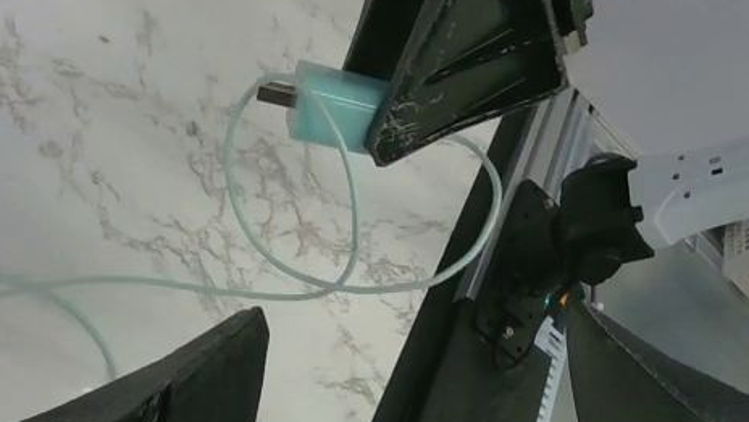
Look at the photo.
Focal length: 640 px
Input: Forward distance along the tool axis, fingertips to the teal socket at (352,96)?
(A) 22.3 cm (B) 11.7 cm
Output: B
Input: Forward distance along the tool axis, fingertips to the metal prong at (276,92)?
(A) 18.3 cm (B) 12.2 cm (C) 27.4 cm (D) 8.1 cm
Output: B
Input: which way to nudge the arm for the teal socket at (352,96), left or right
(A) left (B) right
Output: A
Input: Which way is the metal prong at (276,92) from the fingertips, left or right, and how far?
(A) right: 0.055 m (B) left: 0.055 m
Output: B
